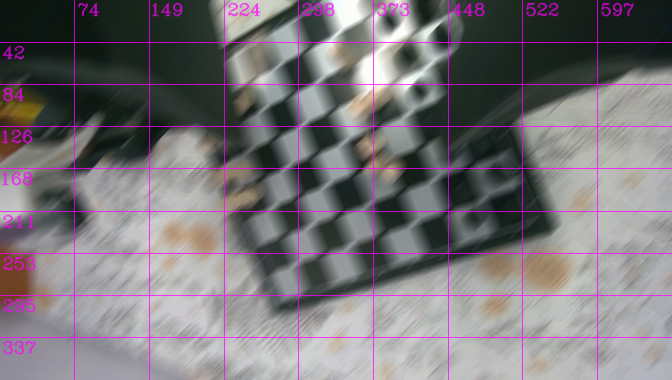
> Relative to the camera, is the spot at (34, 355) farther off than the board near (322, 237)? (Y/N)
Y
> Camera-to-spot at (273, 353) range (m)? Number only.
0.391
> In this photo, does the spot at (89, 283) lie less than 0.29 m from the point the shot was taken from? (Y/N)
N
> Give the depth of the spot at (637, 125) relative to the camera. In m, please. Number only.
0.273
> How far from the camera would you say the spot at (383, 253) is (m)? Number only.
0.326
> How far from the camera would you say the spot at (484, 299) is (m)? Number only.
0.321
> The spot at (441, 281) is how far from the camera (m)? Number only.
0.330
